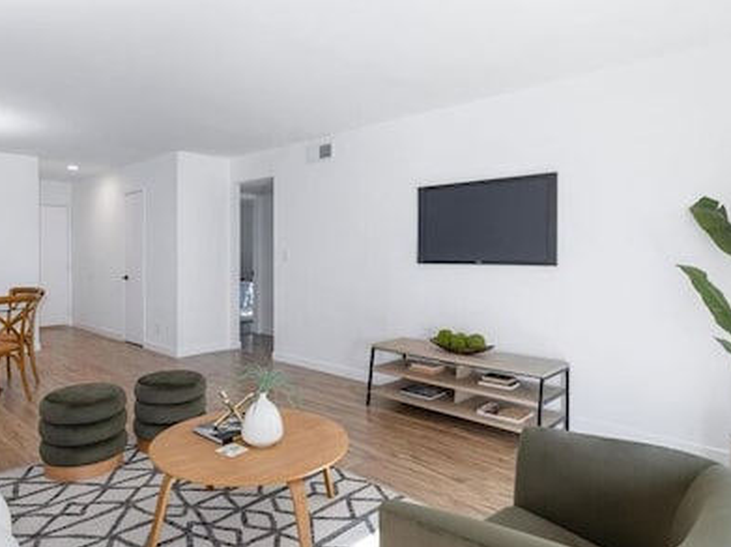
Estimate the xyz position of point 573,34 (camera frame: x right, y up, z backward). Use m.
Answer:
(1.14, 1.33, -2.92)

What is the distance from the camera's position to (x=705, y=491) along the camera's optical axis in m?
1.33

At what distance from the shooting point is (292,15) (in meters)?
2.59

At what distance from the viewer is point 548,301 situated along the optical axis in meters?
3.80

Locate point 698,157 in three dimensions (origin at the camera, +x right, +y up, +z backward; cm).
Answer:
(195, 69, -316)

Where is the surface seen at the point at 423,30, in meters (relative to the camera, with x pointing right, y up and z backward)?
(0.31, 1.33, -2.82)

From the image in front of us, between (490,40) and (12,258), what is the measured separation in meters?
5.97

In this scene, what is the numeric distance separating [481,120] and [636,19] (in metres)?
1.45

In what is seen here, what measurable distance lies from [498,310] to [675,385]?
1231mm

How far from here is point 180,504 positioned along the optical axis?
2.51 m

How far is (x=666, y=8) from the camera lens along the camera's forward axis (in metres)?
2.63

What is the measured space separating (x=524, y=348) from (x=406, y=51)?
226 centimetres

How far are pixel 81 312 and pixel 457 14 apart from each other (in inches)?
298

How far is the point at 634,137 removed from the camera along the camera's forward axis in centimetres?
339

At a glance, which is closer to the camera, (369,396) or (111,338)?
(369,396)

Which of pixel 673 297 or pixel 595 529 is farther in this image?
pixel 673 297

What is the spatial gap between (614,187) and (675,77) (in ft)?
2.36

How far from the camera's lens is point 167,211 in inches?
241

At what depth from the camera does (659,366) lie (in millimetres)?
3350

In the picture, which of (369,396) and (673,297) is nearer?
(673,297)

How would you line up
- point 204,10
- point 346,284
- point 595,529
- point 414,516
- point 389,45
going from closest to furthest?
point 414,516 < point 595,529 < point 204,10 < point 389,45 < point 346,284

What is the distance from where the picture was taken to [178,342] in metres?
5.95

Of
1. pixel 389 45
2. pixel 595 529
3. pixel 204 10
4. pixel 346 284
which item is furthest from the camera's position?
pixel 346 284
